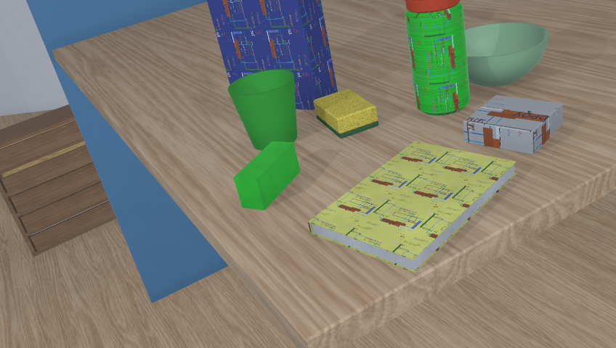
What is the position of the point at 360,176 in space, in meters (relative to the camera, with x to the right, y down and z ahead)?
(0.059, 0.003, 0.688)

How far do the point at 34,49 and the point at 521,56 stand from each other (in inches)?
145.24

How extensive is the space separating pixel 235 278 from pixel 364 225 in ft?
4.91

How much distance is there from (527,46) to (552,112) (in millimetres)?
222

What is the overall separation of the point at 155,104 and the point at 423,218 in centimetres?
62.8

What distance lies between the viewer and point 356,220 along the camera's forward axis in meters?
0.58

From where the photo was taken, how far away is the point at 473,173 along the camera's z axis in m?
0.62

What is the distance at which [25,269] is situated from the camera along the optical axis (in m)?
2.33

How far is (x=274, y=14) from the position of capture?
833 millimetres

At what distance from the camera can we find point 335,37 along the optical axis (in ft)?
3.88

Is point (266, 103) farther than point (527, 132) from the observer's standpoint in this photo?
Yes

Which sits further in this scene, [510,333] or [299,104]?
[510,333]

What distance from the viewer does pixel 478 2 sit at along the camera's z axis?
3.933 feet

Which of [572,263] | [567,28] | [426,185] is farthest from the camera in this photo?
[572,263]

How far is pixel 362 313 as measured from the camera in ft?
1.64

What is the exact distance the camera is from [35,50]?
381.8 cm

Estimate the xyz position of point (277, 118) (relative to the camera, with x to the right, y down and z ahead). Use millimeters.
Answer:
(-38, -70, 768)
